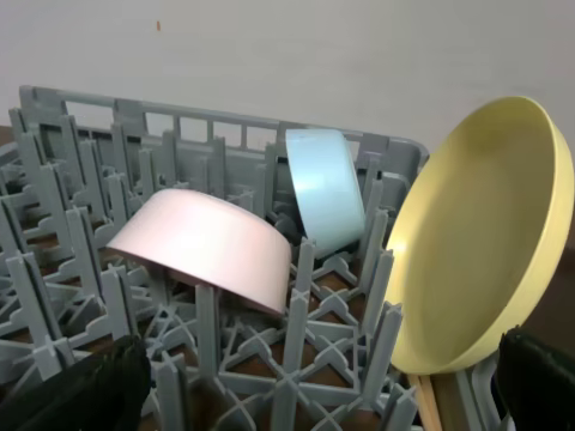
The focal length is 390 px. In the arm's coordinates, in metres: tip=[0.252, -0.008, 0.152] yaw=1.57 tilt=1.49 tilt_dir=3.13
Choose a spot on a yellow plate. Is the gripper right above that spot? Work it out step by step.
Yellow plate: pixel (483, 241)
Going straight down, the gripper lands: below the picture
Offset right in the picture ≈ 0.116 m
Offset up in the picture ≈ 0.141 m
Picture right, in the arm's axes = (cos(yaw), sin(yaw)) = (cos(1.57), sin(1.57)) = (0.001, 1.000)
Picture up, in the arm's axes = (-sin(yaw), cos(yaw)) = (-1.000, 0.001)
Move = offset right * picture right + offset up * picture up = 0.116 * (0.001, 1.000) + 0.141 * (-1.000, 0.001) = (-0.141, 0.116) m
New position = tip + move = (0.252, -0.008) + (-0.141, 0.116) = (0.111, 0.108) m
Distance to move = sqrt((-0.141)^2 + 0.116^2) = 0.183 m
Lined up (within 0.02 m)? 0.183 >= 0.02, so no
